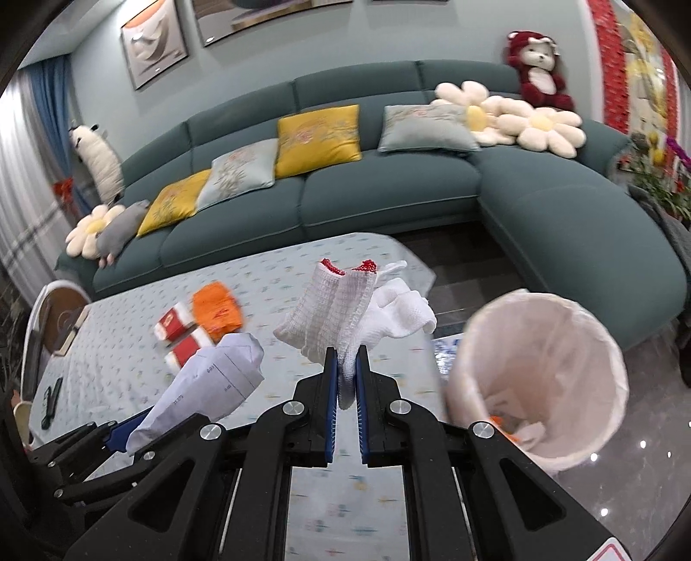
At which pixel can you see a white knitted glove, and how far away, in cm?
[346, 307], 13.5 cm

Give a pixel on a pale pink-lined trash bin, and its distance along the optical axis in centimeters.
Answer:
[540,380], 37.1 centimeters

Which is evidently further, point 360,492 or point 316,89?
point 316,89

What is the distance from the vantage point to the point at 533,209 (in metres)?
0.608

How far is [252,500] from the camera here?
0.140 feet

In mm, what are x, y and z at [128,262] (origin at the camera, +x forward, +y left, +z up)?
(1026, 1116, 140)

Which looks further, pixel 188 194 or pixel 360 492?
pixel 188 194

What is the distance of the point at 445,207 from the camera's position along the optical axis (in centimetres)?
93.3

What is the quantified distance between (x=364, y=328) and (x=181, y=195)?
143.6 cm

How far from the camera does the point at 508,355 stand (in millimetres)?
399

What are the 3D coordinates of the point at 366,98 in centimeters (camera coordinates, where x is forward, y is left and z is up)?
(119.5, -10.4, 105.4)

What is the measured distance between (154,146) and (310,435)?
6.647ft

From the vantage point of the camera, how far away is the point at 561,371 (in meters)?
0.324

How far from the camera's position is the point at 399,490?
0.215m

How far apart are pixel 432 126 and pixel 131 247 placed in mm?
1591

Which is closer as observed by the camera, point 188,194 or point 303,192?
point 303,192

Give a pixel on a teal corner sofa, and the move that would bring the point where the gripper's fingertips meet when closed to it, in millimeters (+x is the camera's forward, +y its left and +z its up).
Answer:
[389, 194], offset (786, -150, 379)

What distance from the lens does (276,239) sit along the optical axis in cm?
98.6

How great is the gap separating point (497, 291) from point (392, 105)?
107.5 cm

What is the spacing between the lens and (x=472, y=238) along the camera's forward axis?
1196 mm
